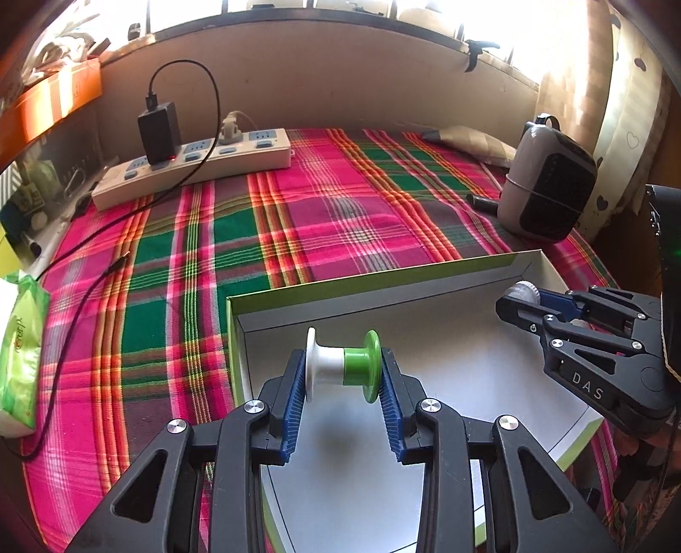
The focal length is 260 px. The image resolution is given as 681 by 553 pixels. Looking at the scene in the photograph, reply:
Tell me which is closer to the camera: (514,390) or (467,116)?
(514,390)

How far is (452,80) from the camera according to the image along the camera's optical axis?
1.125 ft

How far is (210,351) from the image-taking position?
0.135 metres

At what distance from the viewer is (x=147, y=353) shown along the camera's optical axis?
0.127 meters

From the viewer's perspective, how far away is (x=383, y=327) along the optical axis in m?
0.157

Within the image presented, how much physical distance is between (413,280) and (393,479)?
113mm

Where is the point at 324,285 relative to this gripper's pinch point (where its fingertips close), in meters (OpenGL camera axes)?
(-0.007, 0.037, -0.002)

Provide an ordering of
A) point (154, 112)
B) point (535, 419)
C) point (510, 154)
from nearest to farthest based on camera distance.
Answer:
point (535, 419), point (154, 112), point (510, 154)

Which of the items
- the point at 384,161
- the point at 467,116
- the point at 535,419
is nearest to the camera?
the point at 535,419

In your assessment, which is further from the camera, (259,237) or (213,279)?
(259,237)

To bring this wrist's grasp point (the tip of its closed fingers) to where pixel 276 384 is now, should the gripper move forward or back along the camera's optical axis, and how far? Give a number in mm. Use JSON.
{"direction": "back", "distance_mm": 42}

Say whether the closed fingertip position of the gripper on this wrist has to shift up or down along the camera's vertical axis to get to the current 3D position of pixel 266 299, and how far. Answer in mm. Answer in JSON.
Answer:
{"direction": "up", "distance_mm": 30}

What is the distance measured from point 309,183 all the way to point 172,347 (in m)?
0.197

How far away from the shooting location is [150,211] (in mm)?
208

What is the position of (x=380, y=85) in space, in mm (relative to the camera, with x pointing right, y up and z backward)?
(70, 354, -350)

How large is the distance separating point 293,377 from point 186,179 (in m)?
0.244

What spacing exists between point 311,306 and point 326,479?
0.091 m

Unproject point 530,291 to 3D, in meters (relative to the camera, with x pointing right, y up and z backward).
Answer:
(0.134, -0.001, -0.149)

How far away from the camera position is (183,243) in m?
0.184

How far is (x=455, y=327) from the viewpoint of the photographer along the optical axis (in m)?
0.162

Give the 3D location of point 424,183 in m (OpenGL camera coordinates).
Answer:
(0.101, 0.126, -0.284)

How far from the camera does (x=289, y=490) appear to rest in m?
0.096

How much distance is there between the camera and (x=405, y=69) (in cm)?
32.7

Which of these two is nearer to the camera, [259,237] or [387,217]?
[259,237]

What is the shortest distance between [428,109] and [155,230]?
48.6 centimetres

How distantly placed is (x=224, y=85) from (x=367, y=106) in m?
0.248

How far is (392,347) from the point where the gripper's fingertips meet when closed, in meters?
0.036
